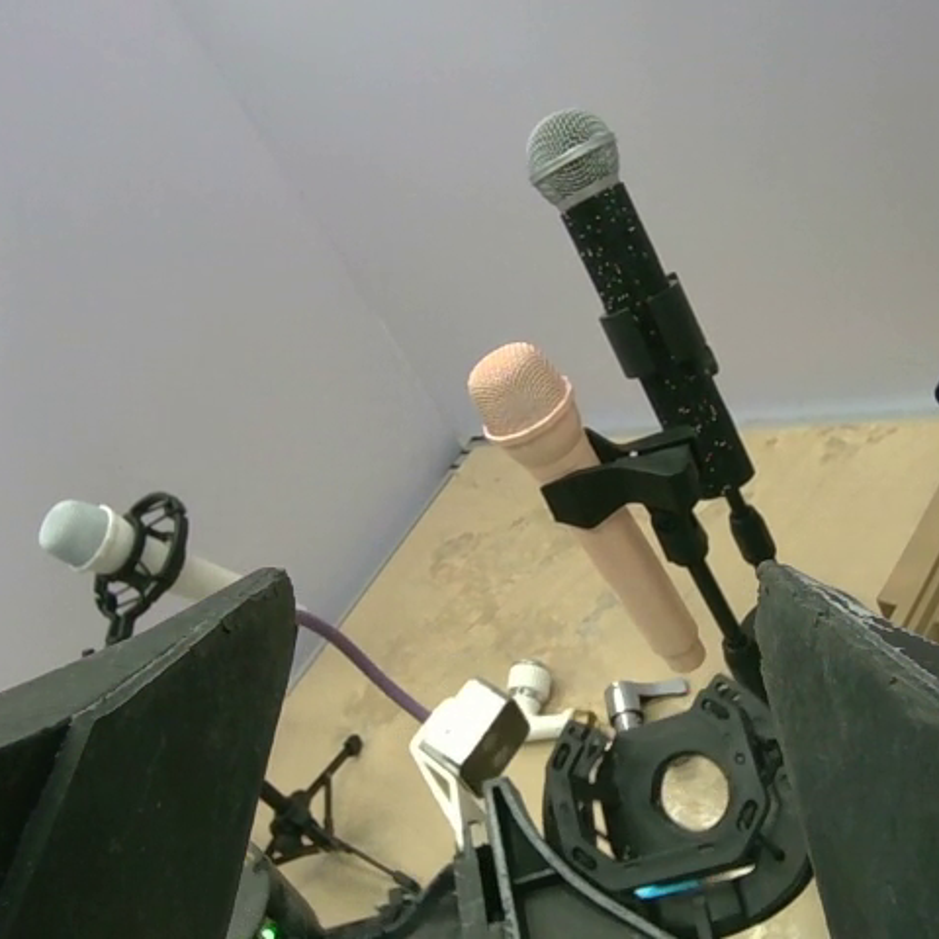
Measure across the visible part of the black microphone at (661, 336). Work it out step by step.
True size ≈ 4.7 cm
Edges: (617, 356), (695, 321)
Size in pixels = √((695 - 617)² + (356 - 321)²) = 85 px
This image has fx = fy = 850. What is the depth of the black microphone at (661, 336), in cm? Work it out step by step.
Depth = focal length × true size / size in pixels = 850 × 4.7 / 85 = 47.0 cm
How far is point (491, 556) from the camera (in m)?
0.965
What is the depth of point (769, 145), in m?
0.714
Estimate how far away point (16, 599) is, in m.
0.812
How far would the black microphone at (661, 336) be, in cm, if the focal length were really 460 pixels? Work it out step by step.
Depth = focal length × true size / size in pixels = 460 × 4.7 / 85 = 25.4 cm
